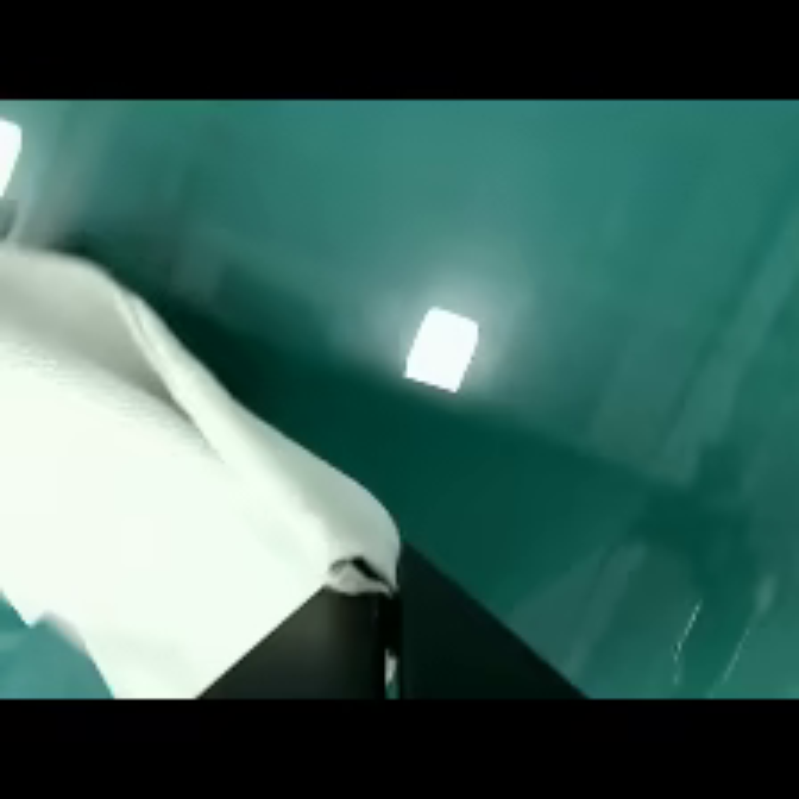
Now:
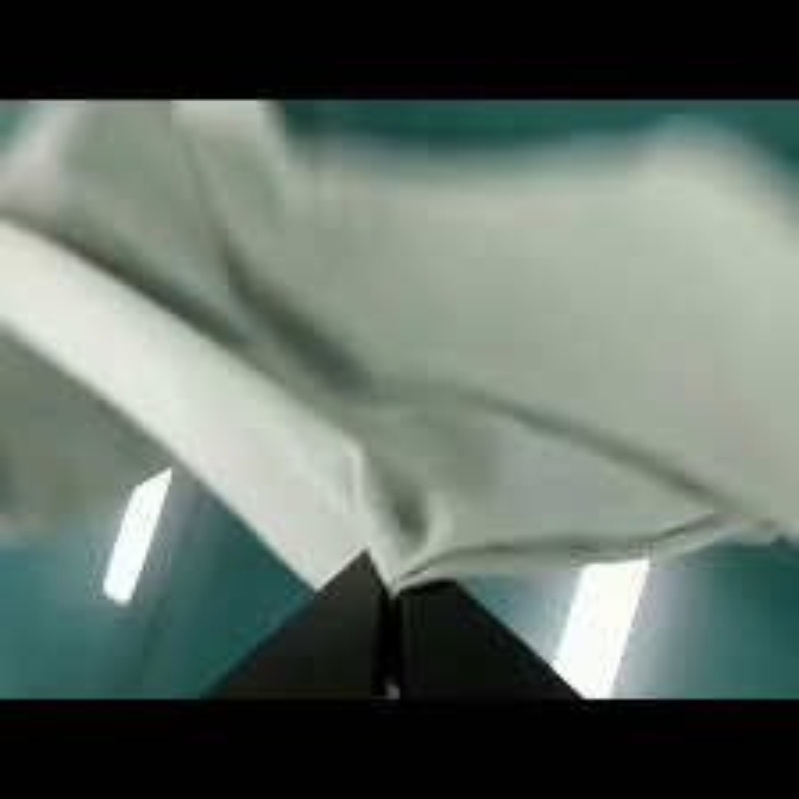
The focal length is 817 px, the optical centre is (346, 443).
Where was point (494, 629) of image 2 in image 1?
on the gripper
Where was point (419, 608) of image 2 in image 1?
on the gripper
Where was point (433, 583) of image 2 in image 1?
on the gripper
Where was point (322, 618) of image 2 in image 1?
on the gripper
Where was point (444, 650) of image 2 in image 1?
on the gripper
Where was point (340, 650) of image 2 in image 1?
on the gripper
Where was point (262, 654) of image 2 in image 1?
on the gripper
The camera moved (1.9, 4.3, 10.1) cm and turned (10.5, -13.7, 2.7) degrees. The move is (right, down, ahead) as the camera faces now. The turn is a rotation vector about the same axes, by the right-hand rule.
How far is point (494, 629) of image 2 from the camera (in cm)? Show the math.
Same point in image 1: it moves with the camera, so can't triangulate
Depth by eye: about 12.4 cm
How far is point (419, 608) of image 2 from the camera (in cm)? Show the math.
Same point in image 1: it moves with the camera, so can't triangulate
Depth by eye: about 13.4 cm
